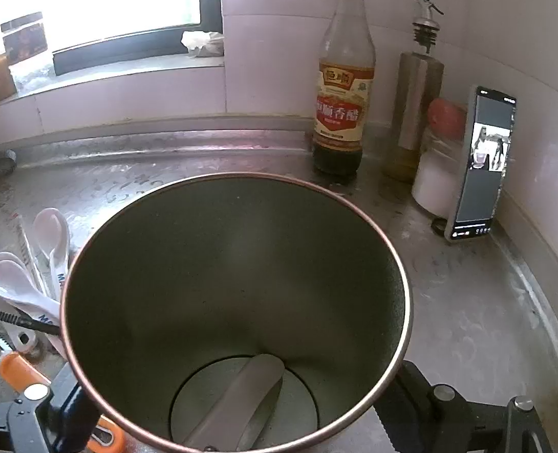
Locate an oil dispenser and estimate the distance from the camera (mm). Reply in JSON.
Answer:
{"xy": [417, 104], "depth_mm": 340}

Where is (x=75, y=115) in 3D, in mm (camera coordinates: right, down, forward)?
(-297, -172, 380)

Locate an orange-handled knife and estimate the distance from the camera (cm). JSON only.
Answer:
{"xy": [25, 370], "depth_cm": 14.7}

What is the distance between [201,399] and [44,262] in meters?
0.22

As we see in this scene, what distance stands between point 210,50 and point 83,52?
0.791 feet

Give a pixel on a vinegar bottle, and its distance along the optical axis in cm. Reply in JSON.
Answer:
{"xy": [343, 83], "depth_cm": 31.7}

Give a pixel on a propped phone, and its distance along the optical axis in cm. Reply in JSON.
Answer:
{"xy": [481, 165], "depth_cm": 26.7}

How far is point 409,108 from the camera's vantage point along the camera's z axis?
1.149 feet

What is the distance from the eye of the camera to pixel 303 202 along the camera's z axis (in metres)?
0.10

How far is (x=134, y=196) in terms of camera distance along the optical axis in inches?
13.36

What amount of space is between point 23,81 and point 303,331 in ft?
1.83

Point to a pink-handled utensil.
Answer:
(241, 396)

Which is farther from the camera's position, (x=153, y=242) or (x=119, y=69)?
(x=119, y=69)

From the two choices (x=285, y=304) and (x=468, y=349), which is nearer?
(x=285, y=304)

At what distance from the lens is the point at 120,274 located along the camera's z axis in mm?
93

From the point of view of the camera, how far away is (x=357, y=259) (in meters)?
0.10

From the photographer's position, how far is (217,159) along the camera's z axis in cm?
41.2

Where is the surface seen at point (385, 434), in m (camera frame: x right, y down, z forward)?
(0.072, 0.128, 0.159)

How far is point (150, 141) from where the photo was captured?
0.41 m

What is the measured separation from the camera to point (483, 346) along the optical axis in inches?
8.23

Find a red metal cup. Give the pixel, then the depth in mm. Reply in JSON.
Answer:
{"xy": [236, 288], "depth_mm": 126}

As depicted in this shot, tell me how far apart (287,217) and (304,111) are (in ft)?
1.12

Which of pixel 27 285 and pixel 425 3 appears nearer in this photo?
pixel 27 285
